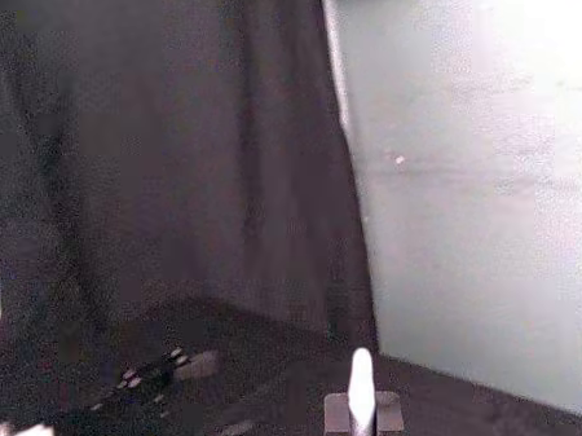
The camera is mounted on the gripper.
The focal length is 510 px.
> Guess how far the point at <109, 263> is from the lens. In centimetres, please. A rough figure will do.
82 centimetres
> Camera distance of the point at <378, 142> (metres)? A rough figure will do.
0.89 metres
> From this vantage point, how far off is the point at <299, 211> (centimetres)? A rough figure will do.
94 centimetres
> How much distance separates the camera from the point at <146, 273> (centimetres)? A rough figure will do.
86 centimetres
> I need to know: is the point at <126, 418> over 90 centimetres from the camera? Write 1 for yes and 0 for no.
0
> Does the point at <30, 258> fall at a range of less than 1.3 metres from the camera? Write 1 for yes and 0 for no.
1
